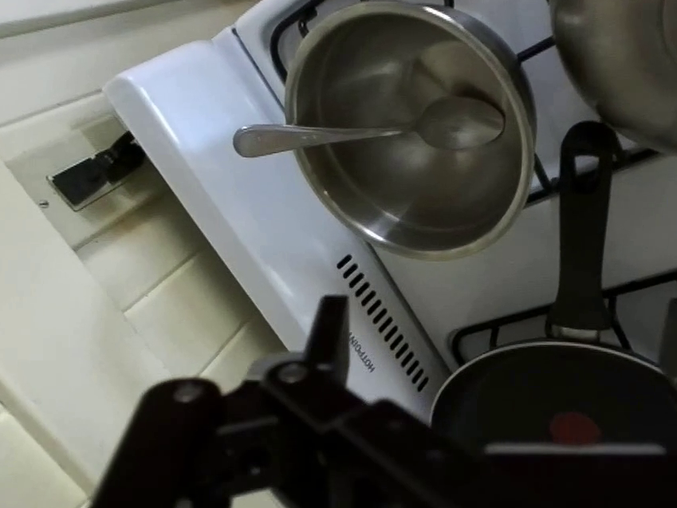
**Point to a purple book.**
not in view

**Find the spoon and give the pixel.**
463,123

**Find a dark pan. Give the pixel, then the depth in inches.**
515,387, 20.0 inches

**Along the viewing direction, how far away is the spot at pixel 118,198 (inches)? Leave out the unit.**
20.3

